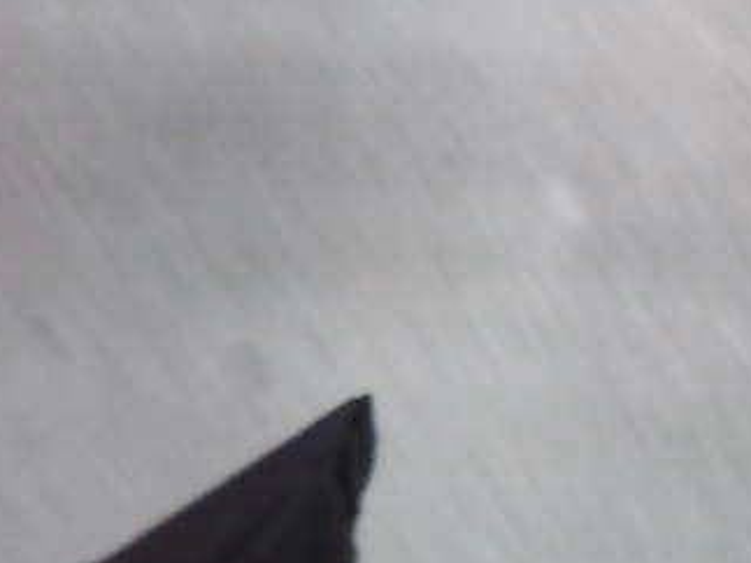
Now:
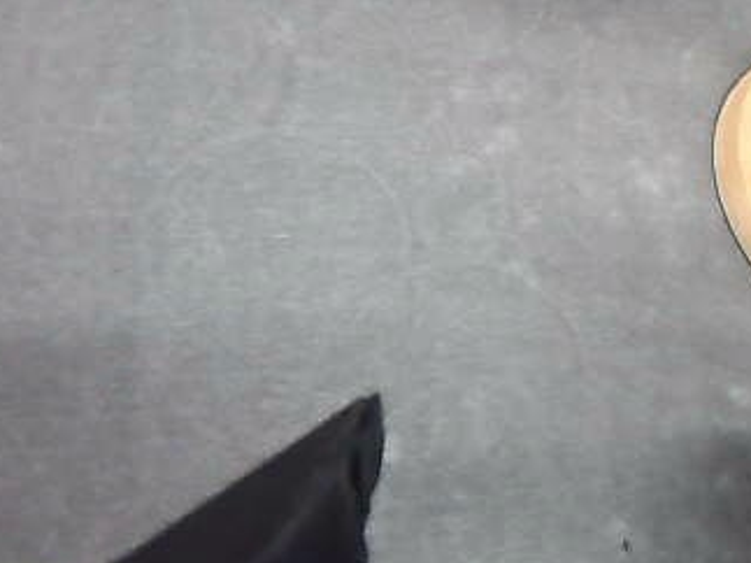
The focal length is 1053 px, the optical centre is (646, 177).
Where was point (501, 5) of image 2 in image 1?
out of view
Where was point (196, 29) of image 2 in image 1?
out of view
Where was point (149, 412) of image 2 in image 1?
[350, 156]
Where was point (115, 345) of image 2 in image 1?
[318, 92]
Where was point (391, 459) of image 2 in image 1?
[566, 211]
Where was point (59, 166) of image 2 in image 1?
out of view
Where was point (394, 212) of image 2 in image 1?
out of view
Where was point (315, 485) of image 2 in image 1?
on the gripper
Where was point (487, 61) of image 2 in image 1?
out of view
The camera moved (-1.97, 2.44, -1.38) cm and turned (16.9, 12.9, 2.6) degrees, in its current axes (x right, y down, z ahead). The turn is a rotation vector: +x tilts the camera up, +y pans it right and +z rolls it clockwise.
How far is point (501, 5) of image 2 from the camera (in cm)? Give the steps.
Match in image 1: out of view, so can't triangulate
Depth ≈ 42.9 cm
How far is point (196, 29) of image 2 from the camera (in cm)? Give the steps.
Match in image 1: out of view, so can't triangulate
Depth ≈ 37.1 cm
